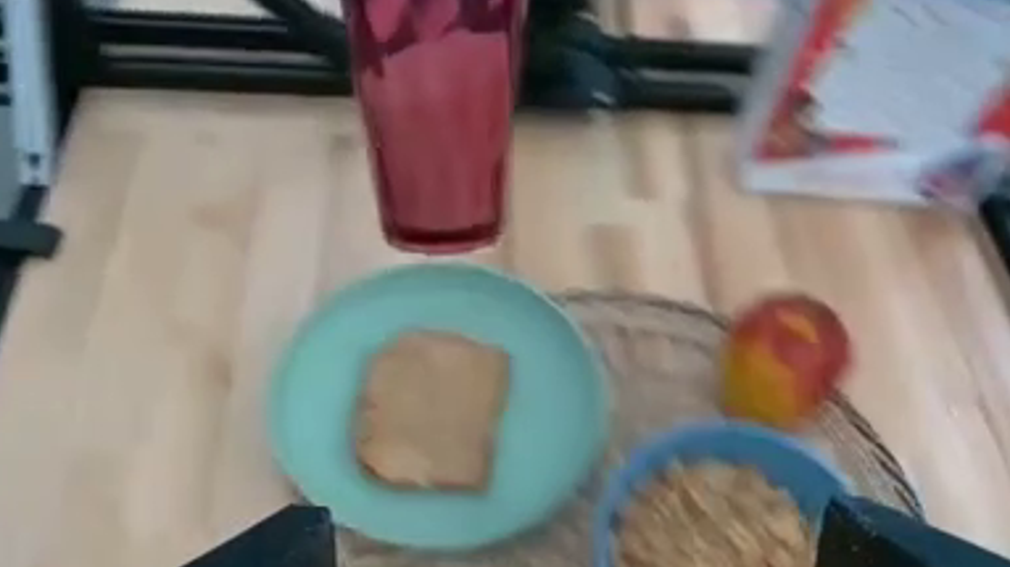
the toast slice physical width - 3.3 in
measured depth of the small blue bowl - 18.6 in
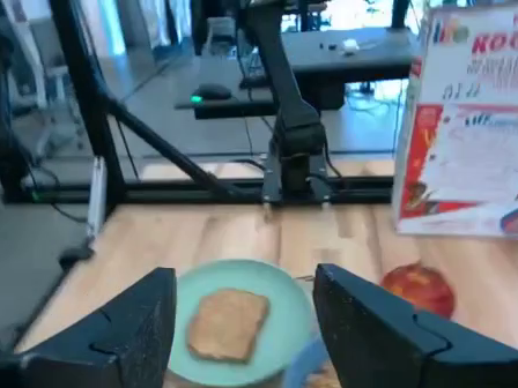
measured depth of the toast slice - 18.0 in
